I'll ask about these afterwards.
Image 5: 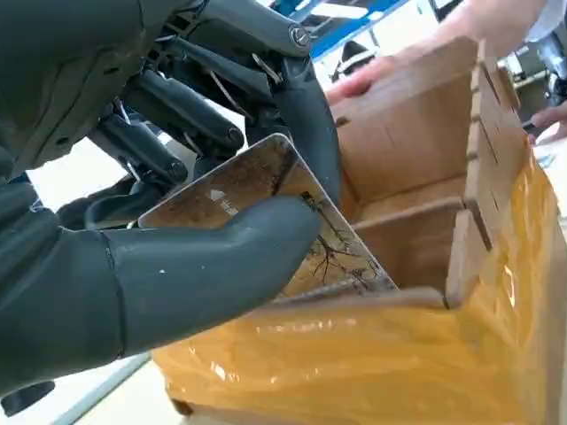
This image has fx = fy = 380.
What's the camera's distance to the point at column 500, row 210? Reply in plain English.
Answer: I'd say 12.6 cm.
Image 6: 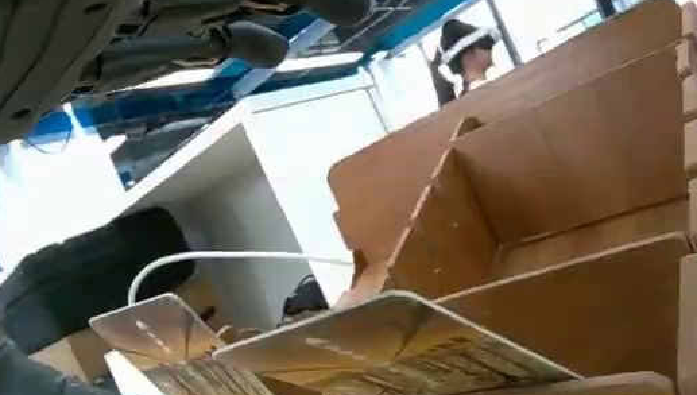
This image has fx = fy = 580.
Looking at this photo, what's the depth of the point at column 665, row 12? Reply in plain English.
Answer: Close to 18.8 cm.
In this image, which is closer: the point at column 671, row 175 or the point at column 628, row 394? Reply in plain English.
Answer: The point at column 628, row 394, I think.
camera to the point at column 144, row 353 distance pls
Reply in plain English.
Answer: Depth: 17.5 cm.
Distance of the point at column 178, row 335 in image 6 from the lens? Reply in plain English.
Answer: I'd estimate 15.8 cm.
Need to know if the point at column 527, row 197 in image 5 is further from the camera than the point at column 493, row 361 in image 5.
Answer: yes
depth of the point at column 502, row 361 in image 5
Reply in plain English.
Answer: 9.0 cm from the camera.
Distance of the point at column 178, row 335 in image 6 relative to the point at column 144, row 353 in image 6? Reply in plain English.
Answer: Estimated: 2.5 cm.
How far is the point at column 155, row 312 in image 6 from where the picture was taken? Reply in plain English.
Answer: Its depth is about 15.6 cm.
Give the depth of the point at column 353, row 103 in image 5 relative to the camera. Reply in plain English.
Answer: The point at column 353, row 103 in image 5 sits about 23.2 cm away.
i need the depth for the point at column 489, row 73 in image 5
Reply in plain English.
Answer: Around 16.9 cm.
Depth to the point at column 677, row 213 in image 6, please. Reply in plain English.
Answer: Roughly 18.6 cm.
